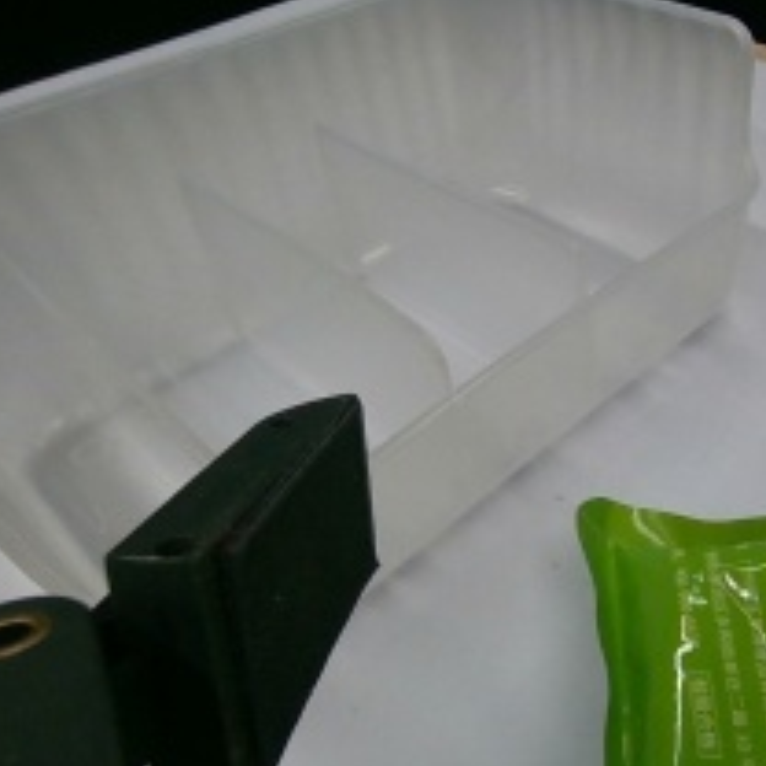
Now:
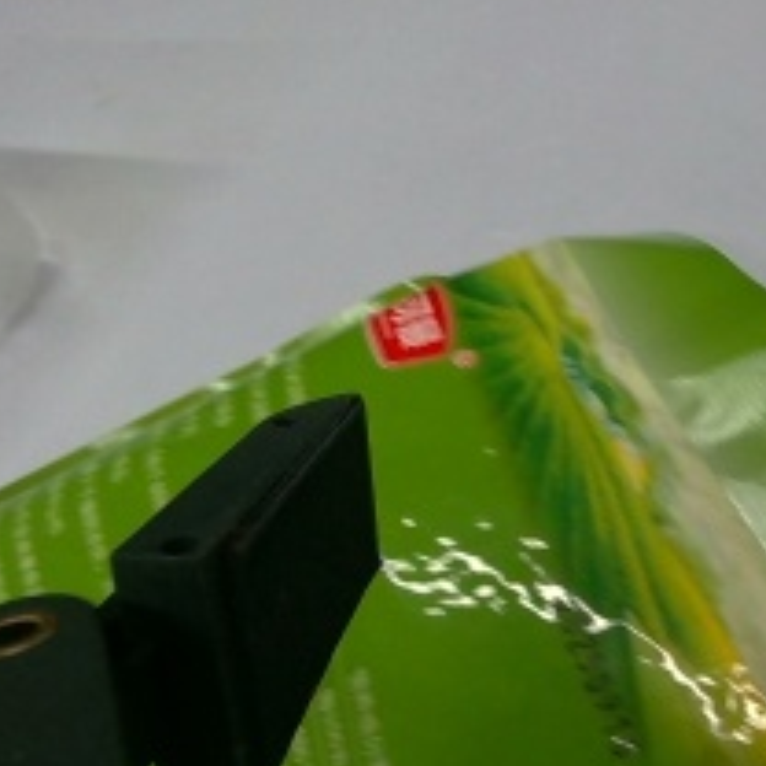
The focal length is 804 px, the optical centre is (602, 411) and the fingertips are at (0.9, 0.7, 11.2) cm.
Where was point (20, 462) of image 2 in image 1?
[725, 481]
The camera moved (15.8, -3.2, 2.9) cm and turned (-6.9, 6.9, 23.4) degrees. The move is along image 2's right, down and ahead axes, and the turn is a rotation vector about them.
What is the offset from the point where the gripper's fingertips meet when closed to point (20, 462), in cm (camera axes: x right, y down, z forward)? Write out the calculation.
Same point in image 1: (725, 481)
Lens distortion: small
With the camera's turn undone = (725, 481) rotated by (6.9, -6.9, -23.4) degrees = (628, 352)
Shift in x = 628 - 20 = 608 px
Pixels from centre = 628 - 602 = 26 px
Depth = (focal length * move right - pixels from centre * move ahead) / shift = (804 * 15.8 - 26 * 2.9) / 608 = (12703.2 - 75.4) / 608 = 12627.8 / 608 = 20.8 cm
Right of the camera: about -15.3 cm
Down from the camera: about 1.3 cm
From the fingertips = (right, down, depth) - fingertips = (-15.3, 1.3, 20.8) - (0.9, 0.7, 11.2) = (-16.2, 0.6, 9.6) cm
Is that point where the fingertips would close? no
